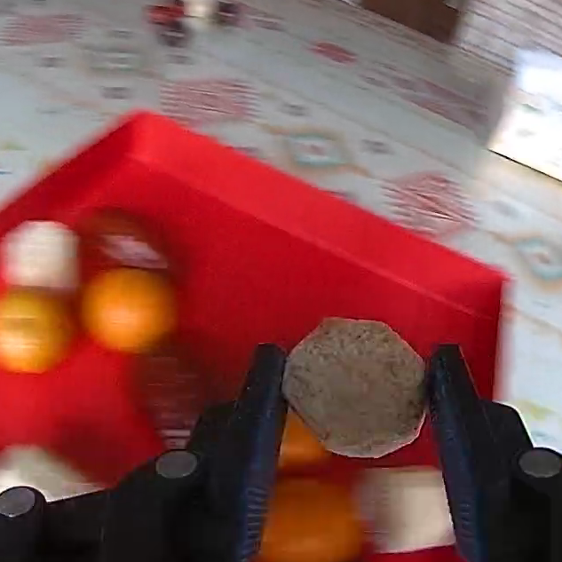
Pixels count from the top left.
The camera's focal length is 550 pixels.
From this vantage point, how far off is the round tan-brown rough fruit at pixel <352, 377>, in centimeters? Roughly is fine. approximately 11 cm
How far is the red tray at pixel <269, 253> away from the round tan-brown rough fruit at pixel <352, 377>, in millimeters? approximately 182 mm
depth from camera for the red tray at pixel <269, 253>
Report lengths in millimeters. approximately 289 mm
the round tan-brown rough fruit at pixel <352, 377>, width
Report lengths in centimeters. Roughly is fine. approximately 3 cm
